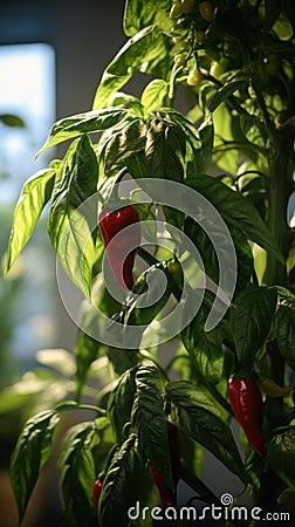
**Question:** How wide is the red chili pepper @ (175,466) where the fingers would close on it?
**Answer:** 2.3 cm

**Question:** gripper aperture needed for the ripening pepper @ (122,241)?
**Answer:** 2.7 cm

**Question:** Length of the green leaf @ (75,213)?
**Answer:** 11.4 cm

